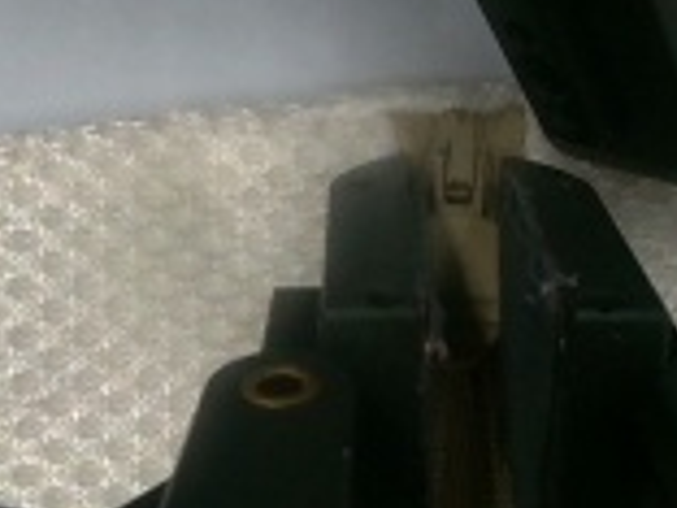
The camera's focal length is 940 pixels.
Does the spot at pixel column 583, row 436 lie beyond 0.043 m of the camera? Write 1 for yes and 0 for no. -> 1
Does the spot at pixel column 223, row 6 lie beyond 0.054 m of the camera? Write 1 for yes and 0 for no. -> 1
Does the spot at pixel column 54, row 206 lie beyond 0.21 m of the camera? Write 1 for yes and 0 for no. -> 0
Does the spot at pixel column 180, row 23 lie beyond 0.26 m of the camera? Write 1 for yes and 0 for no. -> 0
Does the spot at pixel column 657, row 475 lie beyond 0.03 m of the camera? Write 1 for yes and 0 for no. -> 1
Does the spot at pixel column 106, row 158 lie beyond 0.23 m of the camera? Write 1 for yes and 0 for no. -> 0
